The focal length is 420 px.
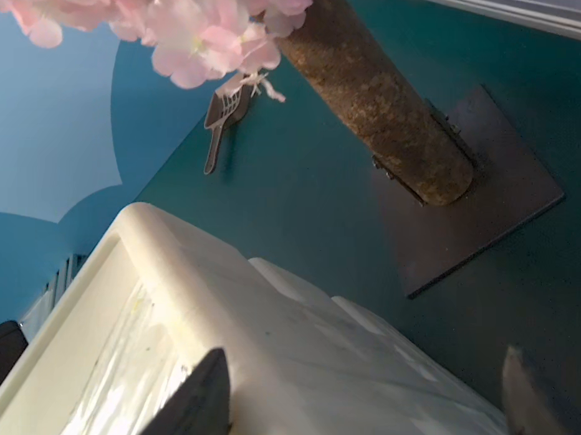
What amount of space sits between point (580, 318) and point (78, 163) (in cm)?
84.7

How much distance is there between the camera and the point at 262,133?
0.658m

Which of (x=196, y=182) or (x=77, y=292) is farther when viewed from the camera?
(x=196, y=182)

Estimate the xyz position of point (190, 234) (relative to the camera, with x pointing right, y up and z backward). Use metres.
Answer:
(-0.041, -0.005, -0.192)

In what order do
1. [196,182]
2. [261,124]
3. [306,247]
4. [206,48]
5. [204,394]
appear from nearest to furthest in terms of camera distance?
[204,394], [206,48], [306,247], [261,124], [196,182]

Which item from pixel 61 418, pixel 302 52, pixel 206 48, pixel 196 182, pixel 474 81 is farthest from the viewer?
pixel 196 182

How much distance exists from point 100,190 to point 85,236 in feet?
0.341

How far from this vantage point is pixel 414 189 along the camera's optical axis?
346 mm

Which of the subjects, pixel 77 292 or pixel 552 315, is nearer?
pixel 77 292

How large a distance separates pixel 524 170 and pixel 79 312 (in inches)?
12.30

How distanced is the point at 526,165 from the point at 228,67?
0.254 meters

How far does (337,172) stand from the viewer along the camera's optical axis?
1.604 feet

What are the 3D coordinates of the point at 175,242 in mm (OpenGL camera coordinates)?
(-42, -7, -173)

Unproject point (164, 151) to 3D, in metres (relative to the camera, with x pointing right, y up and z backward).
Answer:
(-0.245, 0.130, -0.882)

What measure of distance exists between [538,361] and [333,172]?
0.288 meters

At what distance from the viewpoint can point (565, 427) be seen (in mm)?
71

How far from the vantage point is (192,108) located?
0.848 m

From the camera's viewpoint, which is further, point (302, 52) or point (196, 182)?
point (196, 182)

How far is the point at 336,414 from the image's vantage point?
0.111 metres

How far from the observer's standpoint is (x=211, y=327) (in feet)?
0.416

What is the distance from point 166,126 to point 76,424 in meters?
0.706

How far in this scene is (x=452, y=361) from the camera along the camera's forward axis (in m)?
0.305

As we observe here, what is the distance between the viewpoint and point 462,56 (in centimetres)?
42.1
